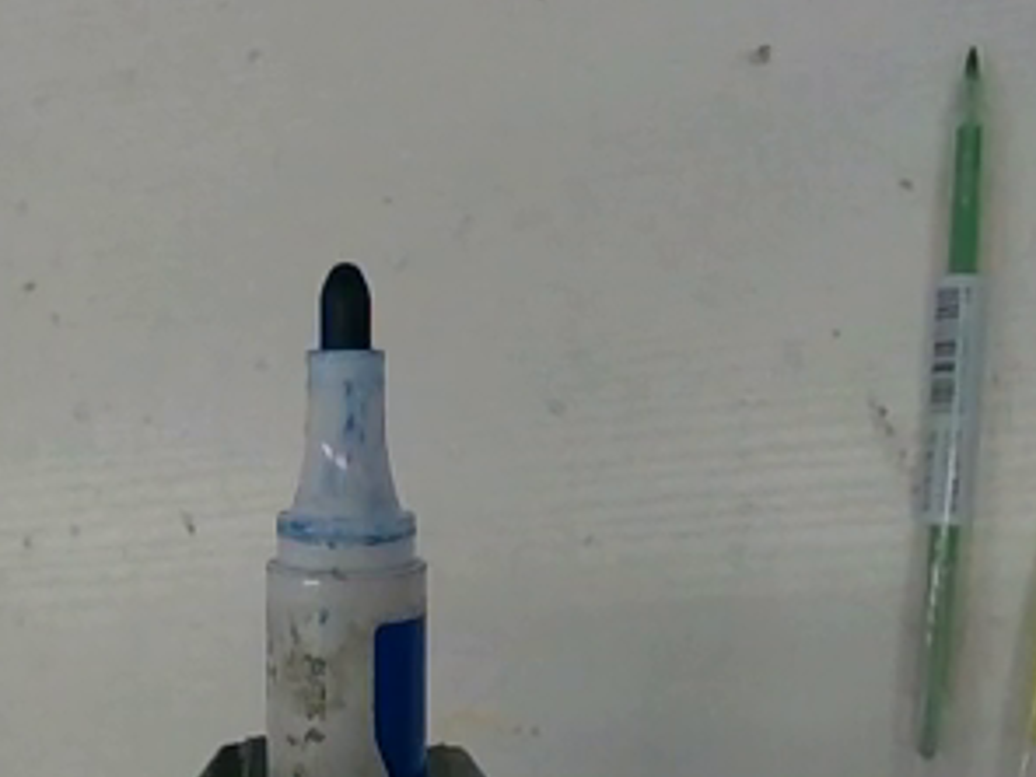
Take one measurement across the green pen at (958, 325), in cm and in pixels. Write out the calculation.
True size ~ 13.8 cm
Edge pixels: (927, 757), (979, 56)
Size in the image = sqrt((979 - 927)**2 + (757 - 56)**2) = 703 px
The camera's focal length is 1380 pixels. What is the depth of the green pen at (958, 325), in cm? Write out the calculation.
Distance = focal length * true size / size in the image = 1380 * 13.8 / 703 = 27.1 cm
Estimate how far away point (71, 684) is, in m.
0.331
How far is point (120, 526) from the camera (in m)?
0.328
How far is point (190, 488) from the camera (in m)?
0.322
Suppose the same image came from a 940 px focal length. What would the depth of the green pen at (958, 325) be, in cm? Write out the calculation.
Distance = focal length * true size / size in the image = 940 * 13.8 / 703 = 18.5 cm
